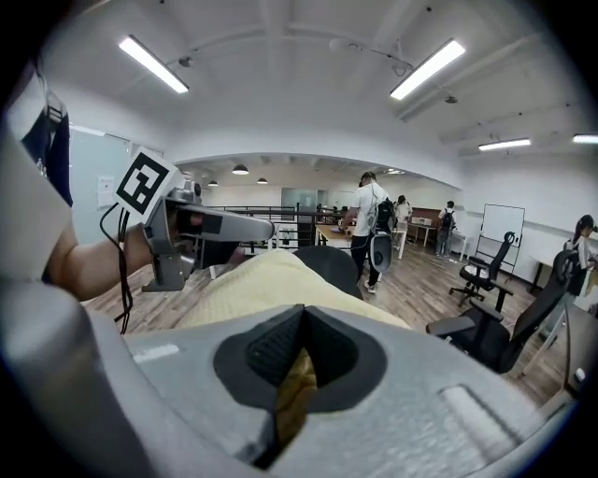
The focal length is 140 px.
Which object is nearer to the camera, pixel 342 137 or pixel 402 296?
pixel 402 296

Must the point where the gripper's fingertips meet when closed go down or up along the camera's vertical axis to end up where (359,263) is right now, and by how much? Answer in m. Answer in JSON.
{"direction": "down", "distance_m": 0.300}

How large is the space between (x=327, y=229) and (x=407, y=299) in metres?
1.832

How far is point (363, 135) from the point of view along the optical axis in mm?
2765

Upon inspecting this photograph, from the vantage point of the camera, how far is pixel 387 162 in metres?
2.949

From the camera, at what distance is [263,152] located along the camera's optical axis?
2.756 meters

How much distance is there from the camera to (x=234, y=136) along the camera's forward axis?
8.567ft

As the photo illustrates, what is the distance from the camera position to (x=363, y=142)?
2809 mm

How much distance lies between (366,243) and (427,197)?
564.2cm

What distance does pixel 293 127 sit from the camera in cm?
265.6

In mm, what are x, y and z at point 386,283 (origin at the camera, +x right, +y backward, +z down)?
(1486, -2193, 816)

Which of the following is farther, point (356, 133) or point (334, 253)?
point (356, 133)

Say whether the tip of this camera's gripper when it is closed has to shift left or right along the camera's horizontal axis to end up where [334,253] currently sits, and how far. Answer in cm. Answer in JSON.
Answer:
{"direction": "right", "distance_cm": 8.9}

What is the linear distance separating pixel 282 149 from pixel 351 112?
6.279 feet

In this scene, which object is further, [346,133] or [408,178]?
[408,178]

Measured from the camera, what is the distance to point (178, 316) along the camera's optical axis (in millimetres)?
1333

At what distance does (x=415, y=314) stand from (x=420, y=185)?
6.024 metres

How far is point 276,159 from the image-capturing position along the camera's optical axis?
611.7 cm

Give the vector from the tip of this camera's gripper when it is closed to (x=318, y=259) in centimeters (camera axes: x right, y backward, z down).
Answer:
(4.6, -21.6, -0.1)

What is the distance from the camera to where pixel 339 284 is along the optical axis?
289mm

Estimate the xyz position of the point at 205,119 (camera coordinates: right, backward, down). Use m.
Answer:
(-2.329, -2.425, -2.832)

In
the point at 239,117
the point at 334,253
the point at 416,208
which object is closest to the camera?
the point at 334,253

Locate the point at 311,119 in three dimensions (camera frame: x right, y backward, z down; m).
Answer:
(0.227, -2.619, -2.645)

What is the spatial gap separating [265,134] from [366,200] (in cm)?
262.3

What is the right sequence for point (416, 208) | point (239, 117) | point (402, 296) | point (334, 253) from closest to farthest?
point (334, 253) → point (402, 296) → point (239, 117) → point (416, 208)

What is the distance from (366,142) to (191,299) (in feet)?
15.168

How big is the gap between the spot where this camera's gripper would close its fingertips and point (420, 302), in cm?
246.9
